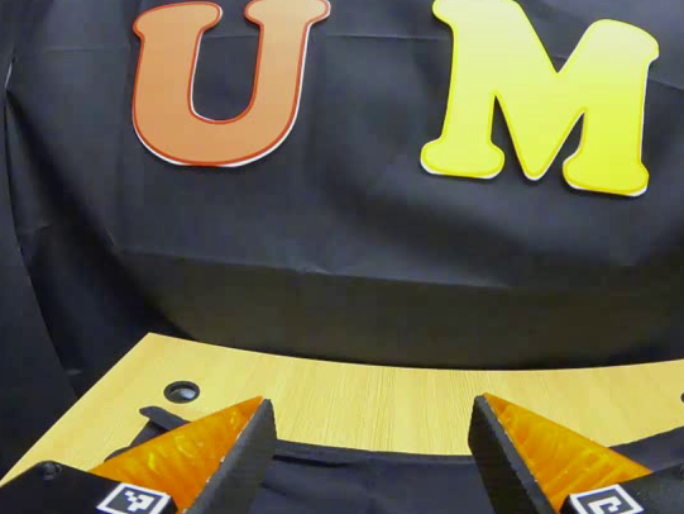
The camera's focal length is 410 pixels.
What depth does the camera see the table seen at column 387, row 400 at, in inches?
The table seen at column 387, row 400 sits about 21.1 in away.
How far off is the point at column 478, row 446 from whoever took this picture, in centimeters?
I'd say 12.5 cm.
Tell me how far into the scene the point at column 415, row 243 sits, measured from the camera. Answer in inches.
About 21.2 in from the camera.
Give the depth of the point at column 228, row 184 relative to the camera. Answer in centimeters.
Depth: 54.2 cm.
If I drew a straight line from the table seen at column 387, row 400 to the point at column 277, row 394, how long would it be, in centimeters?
roughly 15.5 cm
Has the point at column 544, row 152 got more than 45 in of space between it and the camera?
no
